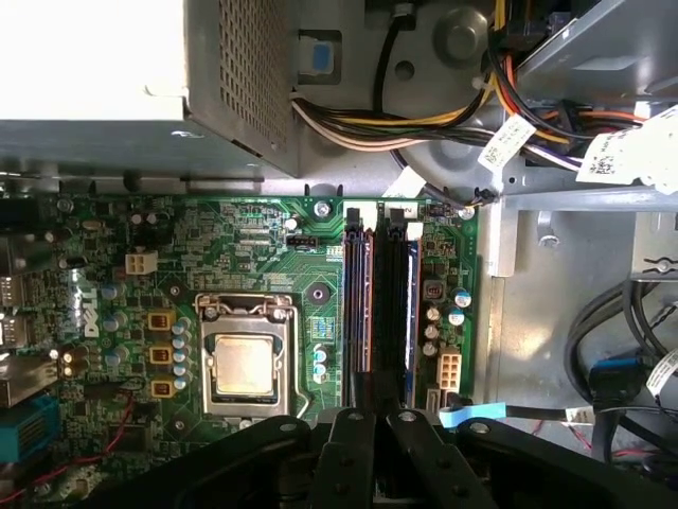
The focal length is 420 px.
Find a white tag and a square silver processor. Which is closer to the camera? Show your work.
White tag: pixel (516, 129), depth ~ 17.7 cm
Square silver processor: pixel (244, 357), depth ~ 21.7 cm
Depths: 17.7 < 21.7
Answer: white tag
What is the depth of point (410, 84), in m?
0.212
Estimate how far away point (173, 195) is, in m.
0.212
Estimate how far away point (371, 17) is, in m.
0.208
